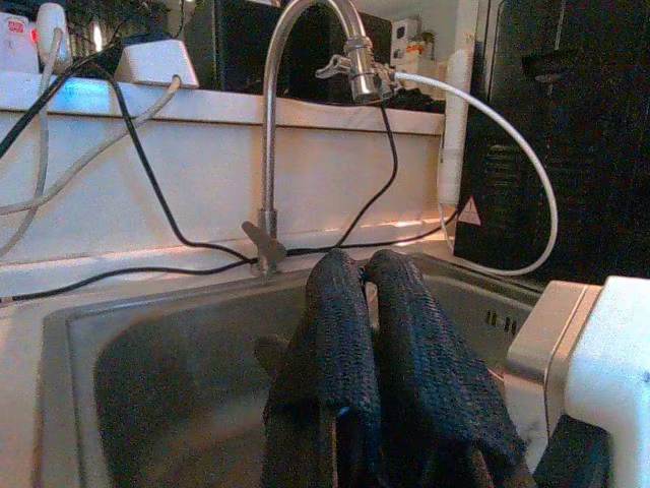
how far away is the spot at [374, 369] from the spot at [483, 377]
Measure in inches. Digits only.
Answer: 0.7
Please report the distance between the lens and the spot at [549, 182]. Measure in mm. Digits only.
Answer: 538
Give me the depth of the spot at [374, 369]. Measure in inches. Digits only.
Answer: 2.5
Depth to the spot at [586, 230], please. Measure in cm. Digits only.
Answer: 51.5
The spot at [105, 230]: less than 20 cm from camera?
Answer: no
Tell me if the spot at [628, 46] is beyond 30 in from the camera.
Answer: no
